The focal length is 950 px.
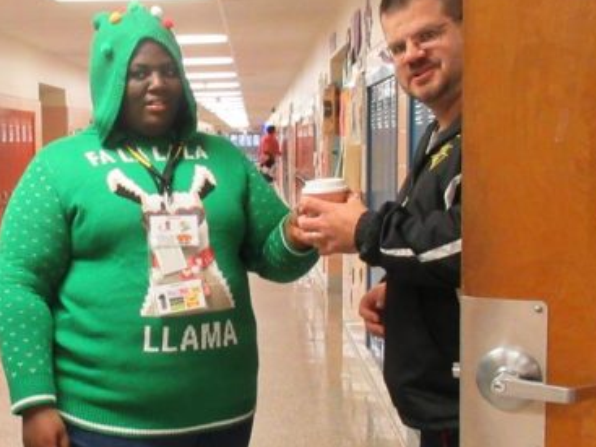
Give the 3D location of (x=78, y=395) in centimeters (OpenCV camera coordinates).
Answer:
(-40, 31, 167)

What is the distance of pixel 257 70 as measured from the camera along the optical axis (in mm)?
13908

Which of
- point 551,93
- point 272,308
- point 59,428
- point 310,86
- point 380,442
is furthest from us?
point 310,86

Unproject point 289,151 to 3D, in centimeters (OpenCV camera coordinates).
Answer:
(-17, -115, 1548)

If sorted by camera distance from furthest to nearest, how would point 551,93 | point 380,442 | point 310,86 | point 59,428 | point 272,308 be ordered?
point 310,86, point 272,308, point 380,442, point 59,428, point 551,93

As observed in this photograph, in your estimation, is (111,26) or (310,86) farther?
(310,86)

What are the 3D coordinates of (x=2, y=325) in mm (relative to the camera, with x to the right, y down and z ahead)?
(-527, 183, 1635)

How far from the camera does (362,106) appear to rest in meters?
5.77

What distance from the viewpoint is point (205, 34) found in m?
9.34

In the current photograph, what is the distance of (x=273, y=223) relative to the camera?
192 centimetres

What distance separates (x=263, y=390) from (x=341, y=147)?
102 inches

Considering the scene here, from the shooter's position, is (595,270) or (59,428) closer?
(595,270)

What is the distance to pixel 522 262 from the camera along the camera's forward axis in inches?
47.8

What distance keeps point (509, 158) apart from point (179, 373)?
75 cm

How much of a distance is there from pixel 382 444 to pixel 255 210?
2.59 m

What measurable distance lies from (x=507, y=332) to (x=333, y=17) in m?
7.02

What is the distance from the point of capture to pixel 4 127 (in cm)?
823

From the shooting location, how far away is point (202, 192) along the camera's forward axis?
1778 mm

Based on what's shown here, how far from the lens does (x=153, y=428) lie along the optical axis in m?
1.68

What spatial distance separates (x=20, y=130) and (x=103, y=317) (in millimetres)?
7658

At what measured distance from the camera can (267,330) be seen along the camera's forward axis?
702cm

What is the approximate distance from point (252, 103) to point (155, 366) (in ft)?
69.0

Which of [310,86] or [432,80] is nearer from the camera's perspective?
[432,80]
